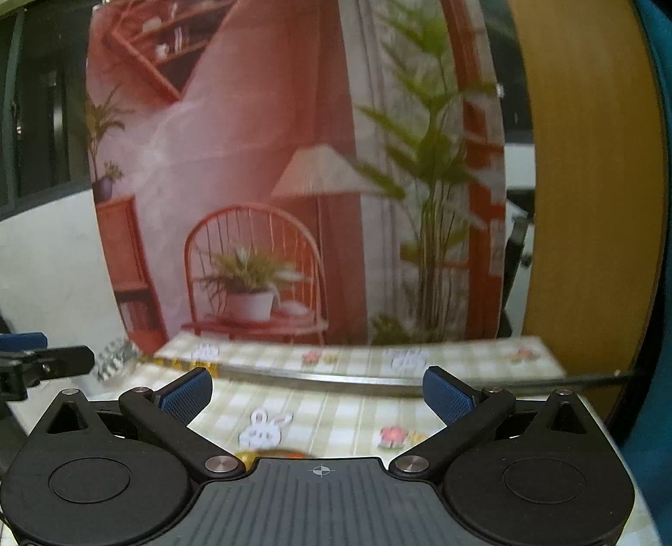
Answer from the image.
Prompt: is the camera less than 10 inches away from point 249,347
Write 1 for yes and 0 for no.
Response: 0

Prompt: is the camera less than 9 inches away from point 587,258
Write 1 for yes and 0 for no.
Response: 0

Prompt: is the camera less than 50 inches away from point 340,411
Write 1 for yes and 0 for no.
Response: 1

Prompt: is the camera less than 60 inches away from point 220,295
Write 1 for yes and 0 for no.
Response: 1

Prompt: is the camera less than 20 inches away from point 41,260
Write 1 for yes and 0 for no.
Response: 0

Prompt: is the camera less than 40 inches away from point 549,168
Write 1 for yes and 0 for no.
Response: 1

